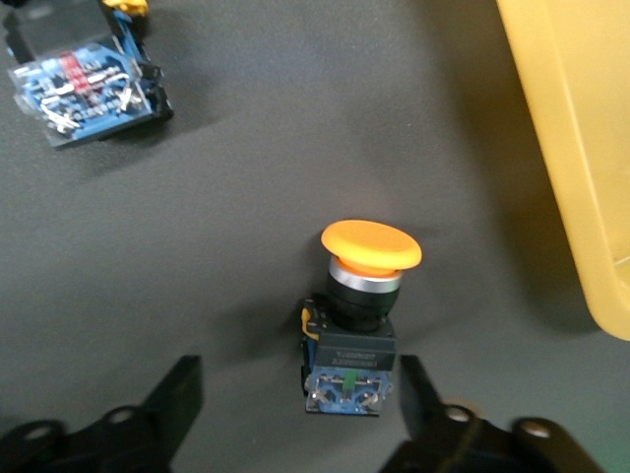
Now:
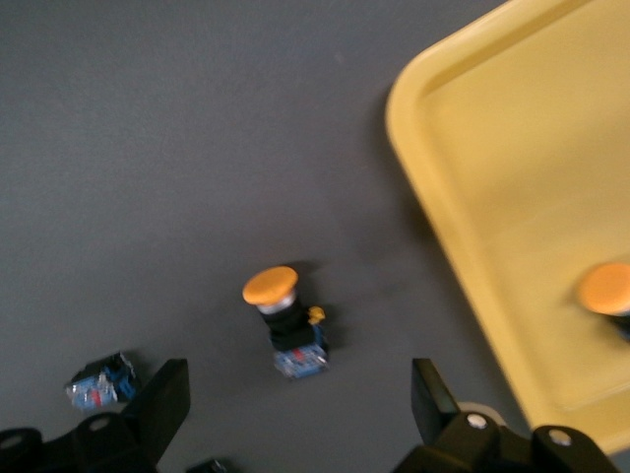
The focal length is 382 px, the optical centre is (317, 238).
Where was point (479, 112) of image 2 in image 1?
out of view
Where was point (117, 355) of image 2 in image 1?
out of view
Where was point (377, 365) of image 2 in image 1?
[284, 168]
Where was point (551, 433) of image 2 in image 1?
on the gripper
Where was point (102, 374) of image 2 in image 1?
out of view
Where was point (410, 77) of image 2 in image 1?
out of view
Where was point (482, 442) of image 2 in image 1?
on the gripper
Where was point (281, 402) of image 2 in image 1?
[92, 256]
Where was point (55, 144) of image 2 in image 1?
out of view
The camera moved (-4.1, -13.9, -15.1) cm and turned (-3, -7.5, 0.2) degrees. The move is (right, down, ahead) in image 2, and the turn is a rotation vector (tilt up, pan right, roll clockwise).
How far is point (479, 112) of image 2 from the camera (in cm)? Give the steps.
In image 1: out of view, so can't triangulate
Depth ≈ 23.5 cm
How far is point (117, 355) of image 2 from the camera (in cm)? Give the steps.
In image 1: out of view, so can't triangulate
Depth ≈ 30.1 cm
